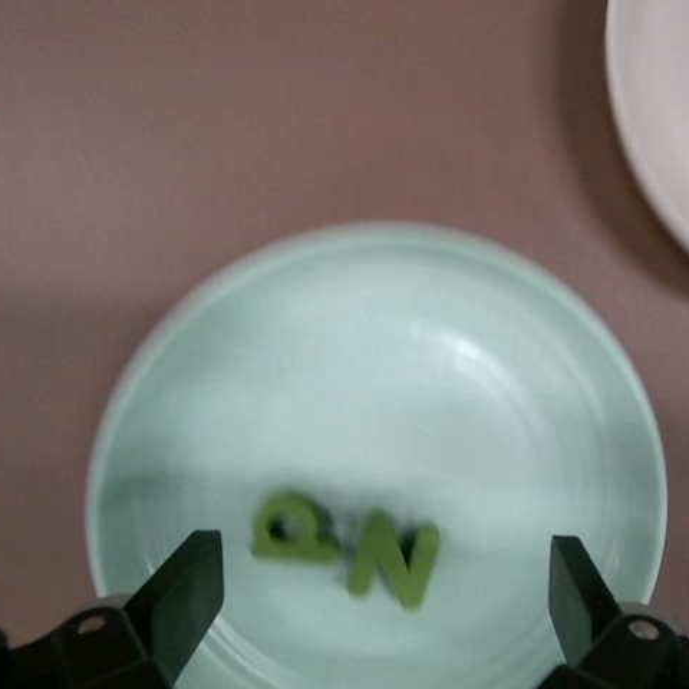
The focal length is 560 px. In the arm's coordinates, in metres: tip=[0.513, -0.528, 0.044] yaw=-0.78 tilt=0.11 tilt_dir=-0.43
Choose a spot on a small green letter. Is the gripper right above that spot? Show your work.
Small green letter: pixel (284, 530)
Spot straight below the gripper: (383, 520)
Error right in the image ~ -0.036 m
Error up in the image ~ -0.003 m
Image right, in the arm's axes = (cos(yaw), sin(yaw)) = (cos(-0.78), sin(-0.78)) = (0.711, -0.703)
Image up, in the arm's axes = (-sin(yaw), cos(yaw)) = (0.703, 0.711)
Move = error right * image right + error up * image up = -0.036 * (0.711, -0.703) + (-0.003) * (0.703, 0.711) = (-0.028, 0.023) m
New position = tip + move = (0.513, -0.528) + (-0.028, 0.023) = (0.485, -0.505) m
Length of the move = sqrt((-0.028)**2 + 0.023**2) = 0.036 m
Lined up (within 0.02 m)? 0.036 >= 0.02, so no
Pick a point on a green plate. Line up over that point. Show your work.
Green plate: pixel (399, 369)
Spot straight below the gripper: (383, 520)
Error right in the image ~ 0.007 m
Error up in the image ~ 0.054 m
Image right, in the arm's axes = (cos(yaw), sin(yaw)) = (cos(-0.78), sin(-0.78)) = (0.711, -0.703)
Image up, in the arm's axes = (-sin(yaw), cos(yaw)) = (0.703, 0.711)
Move = error right * image right + error up * image up = 0.007 * (0.711, -0.703) + 0.054 * (0.703, 0.711) = (0.043, 0.033) m
New position = tip + move = (0.513, -0.528) + (0.043, 0.033) = (0.556, -0.495) m
Length of the move = sqrt(0.043**2 + 0.033**2) = 0.054 m
Lined up before moving (within 0.02 m)? 0.054 >= 0.02, so no
